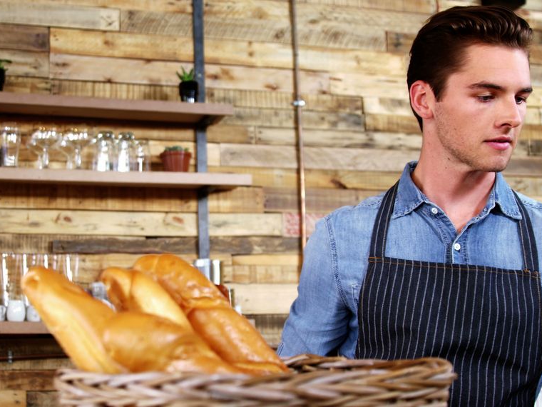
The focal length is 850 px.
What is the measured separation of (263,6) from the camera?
3645 millimetres

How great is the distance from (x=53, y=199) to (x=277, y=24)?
1.22m

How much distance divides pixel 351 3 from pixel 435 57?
7.68 feet

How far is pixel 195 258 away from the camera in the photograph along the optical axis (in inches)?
135

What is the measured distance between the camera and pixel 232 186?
3250mm

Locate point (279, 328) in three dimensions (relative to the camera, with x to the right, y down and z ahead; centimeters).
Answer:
(4, 51, 349)

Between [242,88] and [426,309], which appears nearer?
[426,309]

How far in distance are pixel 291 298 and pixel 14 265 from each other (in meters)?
1.14

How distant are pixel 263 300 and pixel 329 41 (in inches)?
46.2

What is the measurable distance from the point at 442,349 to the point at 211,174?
1.90 metres

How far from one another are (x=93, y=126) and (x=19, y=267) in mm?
664

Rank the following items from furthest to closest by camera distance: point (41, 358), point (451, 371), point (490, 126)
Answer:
point (41, 358) > point (490, 126) > point (451, 371)

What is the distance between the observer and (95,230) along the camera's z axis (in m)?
3.28

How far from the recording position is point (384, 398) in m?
0.78

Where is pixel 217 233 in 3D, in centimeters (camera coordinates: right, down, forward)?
(-22, 12, 346)

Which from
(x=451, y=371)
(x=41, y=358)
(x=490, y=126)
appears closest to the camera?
(x=451, y=371)

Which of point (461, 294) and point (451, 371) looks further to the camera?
point (461, 294)

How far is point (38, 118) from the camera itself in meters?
3.27

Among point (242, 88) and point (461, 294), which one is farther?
point (242, 88)

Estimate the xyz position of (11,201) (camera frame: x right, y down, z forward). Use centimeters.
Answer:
(-99, -1, 319)

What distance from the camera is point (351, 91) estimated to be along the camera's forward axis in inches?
147

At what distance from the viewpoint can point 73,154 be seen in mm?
3184

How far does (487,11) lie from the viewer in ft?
4.90
